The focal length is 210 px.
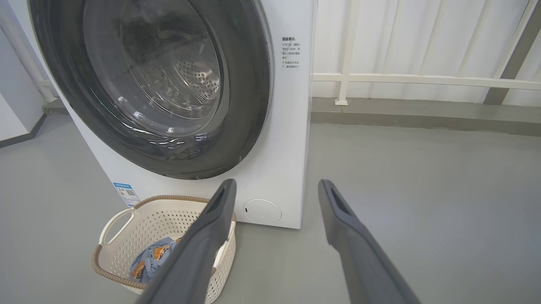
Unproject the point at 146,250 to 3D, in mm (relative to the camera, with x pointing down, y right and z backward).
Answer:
(246, -299, -506)

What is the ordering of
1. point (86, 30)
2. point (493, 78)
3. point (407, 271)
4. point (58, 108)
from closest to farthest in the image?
point (86, 30), point (407, 271), point (493, 78), point (58, 108)

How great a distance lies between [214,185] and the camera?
0.512 metres

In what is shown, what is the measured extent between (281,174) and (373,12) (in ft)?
3.003

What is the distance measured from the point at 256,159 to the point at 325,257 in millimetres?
295

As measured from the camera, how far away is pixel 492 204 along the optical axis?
599 millimetres

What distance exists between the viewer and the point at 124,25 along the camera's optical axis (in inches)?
15.26

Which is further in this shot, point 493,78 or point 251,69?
point 493,78

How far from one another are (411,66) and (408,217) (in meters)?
0.777

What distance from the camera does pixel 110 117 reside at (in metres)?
0.442

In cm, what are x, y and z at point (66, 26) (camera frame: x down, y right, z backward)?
(-21.9, -35.7, -35.4)

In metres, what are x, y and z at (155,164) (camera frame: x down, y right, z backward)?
(0.033, -0.255, -0.474)

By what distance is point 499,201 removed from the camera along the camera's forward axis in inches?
23.83

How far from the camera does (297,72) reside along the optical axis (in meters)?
0.335

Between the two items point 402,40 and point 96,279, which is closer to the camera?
point 96,279

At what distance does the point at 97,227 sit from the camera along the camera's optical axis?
0.612m

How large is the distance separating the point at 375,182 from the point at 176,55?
0.691 metres

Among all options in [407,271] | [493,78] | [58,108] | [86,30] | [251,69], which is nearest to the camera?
[251,69]

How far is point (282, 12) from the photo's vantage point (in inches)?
11.67

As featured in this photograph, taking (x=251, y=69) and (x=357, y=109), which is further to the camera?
(x=357, y=109)

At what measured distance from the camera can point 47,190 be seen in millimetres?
761

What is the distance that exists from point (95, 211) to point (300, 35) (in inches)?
31.41

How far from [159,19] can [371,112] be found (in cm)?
97.5
